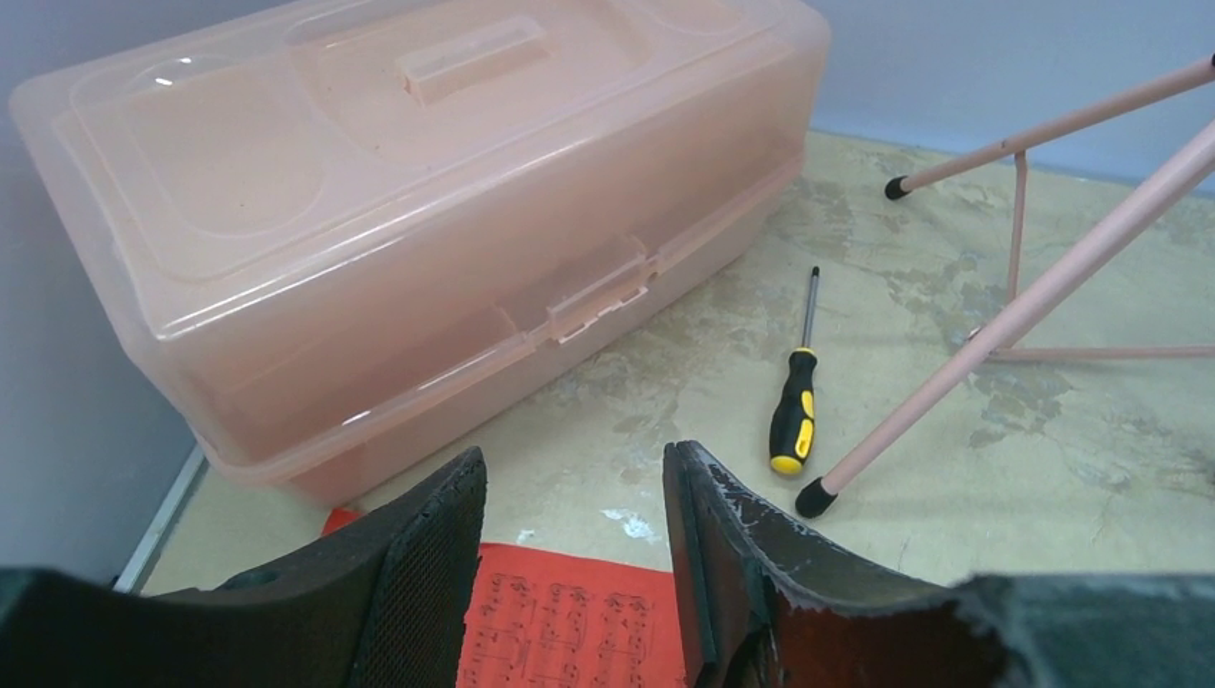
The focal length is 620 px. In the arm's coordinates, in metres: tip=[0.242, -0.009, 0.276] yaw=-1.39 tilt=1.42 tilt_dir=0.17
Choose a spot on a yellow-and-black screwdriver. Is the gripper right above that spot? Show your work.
Yellow-and-black screwdriver: at (791, 436)
Where the gripper would land: (568, 638)
Gap right in the image ≈ 0.146 m
Gap up in the image ≈ 0.123 m
Image right, in the arm's axes = (cos(yaw), sin(yaw)) = (cos(-1.39), sin(-1.39)) = (0.180, -0.984)
Image up, in the arm's axes = (-sin(yaw), cos(yaw)) = (0.984, 0.180)
Move = gap right × image right + gap up × image up = 0.146 × (0.180, -0.984) + 0.123 × (0.984, 0.180) = (0.147, -0.122) m
Target = tip + move = (0.242, -0.009) + (0.147, -0.122) = (0.389, -0.131) m
Distance to move = √(0.147² + (-0.122)²) = 0.191 m
Lined up (within 0.02 m)? 0.191 ≥ 0.02, so no
